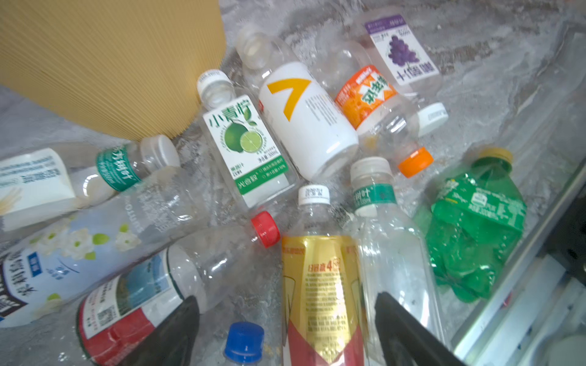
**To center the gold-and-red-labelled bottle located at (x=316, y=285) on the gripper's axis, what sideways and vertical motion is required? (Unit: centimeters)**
right by 2.3 centimetres, then down by 4.0 centimetres

